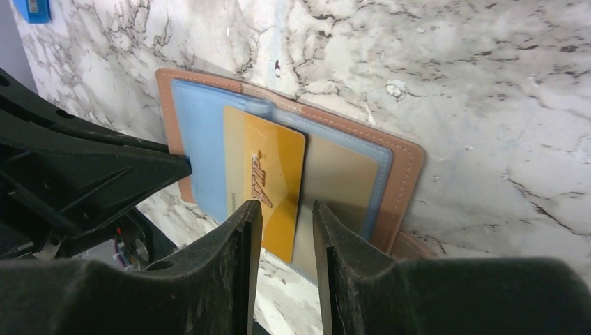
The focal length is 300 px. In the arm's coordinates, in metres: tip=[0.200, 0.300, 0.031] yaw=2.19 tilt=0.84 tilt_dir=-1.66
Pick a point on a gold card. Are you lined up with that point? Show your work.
Gold card: at (263, 178)
Going straight down, the gripper lands at: (302, 199)
Offset right in the picture ≈ -0.025 m
Offset up in the picture ≈ 0.006 m
Picture right, in the arm's axes = (cos(yaw), sin(yaw)) = (cos(2.19), sin(2.19)) = (-0.580, 0.814)
Picture up, in the arm's axes = (-sin(yaw), cos(yaw)) = (-0.814, -0.580)
Move = offset right × picture right + offset up × picture up = -0.025 × (-0.580, 0.814) + 0.006 × (-0.814, -0.580) = (0.010, -0.024) m
Target = tip + move = (0.200, 0.300) + (0.010, -0.024) = (0.210, 0.276) m
Distance to move = √(0.010² + (-0.024)²) = 0.026 m
Lined up (within 0.02 m)? 0.026 ≥ 0.02, so no
